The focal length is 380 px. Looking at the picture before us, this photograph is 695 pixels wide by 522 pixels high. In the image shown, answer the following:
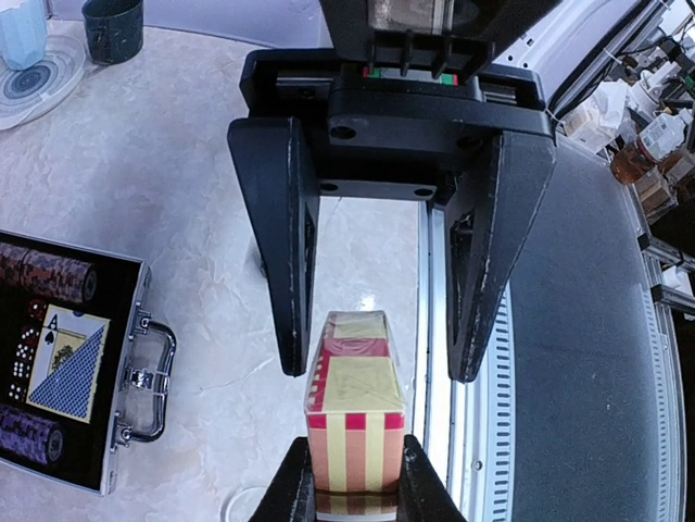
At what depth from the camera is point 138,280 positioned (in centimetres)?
29.4

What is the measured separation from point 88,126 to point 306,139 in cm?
41.1

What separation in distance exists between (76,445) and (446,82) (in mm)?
339

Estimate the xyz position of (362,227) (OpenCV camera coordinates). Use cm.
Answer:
(1.5, -3.8, 42.6)

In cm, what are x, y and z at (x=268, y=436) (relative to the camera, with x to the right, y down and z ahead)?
(-6.9, 15.1, 30.4)

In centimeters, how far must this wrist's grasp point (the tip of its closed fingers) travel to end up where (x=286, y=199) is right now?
7.0

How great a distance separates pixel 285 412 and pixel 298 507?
27.2 centimetres

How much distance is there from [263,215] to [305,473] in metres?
0.067

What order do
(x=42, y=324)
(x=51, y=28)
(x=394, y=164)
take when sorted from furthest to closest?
(x=51, y=28) > (x=42, y=324) > (x=394, y=164)

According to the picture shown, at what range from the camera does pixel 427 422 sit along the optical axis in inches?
13.82

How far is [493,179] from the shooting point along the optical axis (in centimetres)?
9.8

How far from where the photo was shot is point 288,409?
0.320 metres

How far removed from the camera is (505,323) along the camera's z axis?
42.6 cm

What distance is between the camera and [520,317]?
43.7 cm

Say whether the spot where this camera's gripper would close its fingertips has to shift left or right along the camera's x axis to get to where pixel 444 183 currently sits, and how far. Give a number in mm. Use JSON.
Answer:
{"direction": "right", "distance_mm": 35}

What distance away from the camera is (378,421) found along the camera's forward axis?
0.230 feet

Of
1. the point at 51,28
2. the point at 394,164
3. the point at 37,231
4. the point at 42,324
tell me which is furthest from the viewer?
the point at 51,28

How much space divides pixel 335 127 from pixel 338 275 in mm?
292

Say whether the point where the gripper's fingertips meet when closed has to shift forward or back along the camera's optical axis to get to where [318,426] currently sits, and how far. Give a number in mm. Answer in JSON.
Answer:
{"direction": "back", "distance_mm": 24}

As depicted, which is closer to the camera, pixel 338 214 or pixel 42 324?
pixel 42 324

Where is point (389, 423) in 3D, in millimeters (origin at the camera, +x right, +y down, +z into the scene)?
(8, 31, 70)

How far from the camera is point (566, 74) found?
57.8 cm

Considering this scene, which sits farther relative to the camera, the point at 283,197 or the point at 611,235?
the point at 611,235

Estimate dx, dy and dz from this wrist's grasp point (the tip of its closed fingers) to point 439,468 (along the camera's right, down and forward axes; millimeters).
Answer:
(87, 151, 238)

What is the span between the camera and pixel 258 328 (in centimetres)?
34.3

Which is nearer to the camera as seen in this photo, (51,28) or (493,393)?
(493,393)
